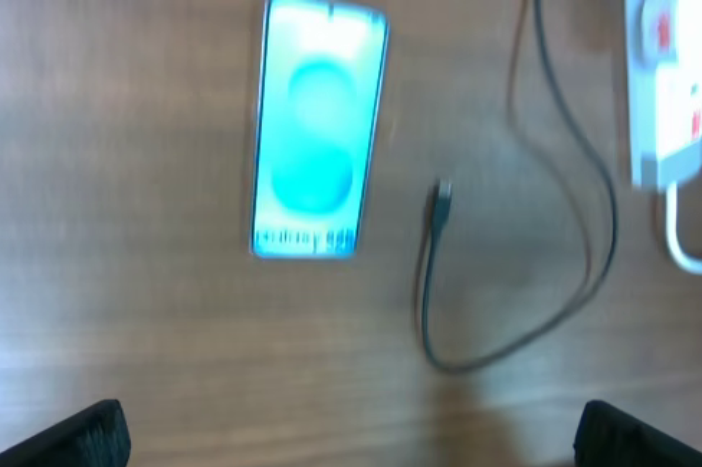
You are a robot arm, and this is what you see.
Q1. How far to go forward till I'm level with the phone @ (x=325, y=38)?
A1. 21.3 cm

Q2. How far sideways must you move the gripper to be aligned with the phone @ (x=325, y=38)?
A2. 1.7 cm left

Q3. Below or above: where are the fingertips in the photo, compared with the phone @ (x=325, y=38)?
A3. below

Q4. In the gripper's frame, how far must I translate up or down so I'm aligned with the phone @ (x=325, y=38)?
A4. 6.9 cm up

